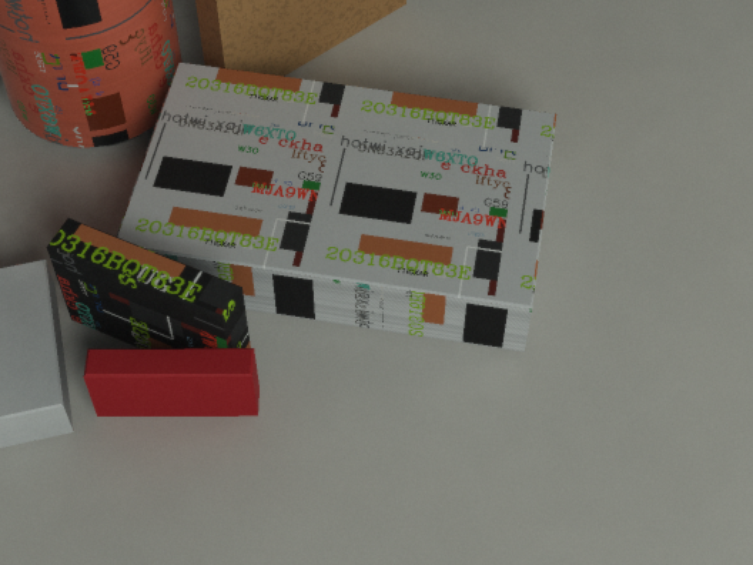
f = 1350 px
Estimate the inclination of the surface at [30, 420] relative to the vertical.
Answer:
around 1 degree
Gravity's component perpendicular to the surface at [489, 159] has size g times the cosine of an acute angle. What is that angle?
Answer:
around 0 degrees
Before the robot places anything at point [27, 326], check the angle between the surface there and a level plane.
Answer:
around 0 degrees
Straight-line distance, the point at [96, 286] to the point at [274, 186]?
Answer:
around 7.7 cm
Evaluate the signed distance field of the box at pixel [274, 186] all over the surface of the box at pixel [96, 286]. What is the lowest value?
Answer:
around 0.5 cm
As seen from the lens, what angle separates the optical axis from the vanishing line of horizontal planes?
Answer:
around 57 degrees
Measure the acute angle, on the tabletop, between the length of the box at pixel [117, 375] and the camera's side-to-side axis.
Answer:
around 0 degrees
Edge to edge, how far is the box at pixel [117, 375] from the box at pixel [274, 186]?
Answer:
around 3.2 cm
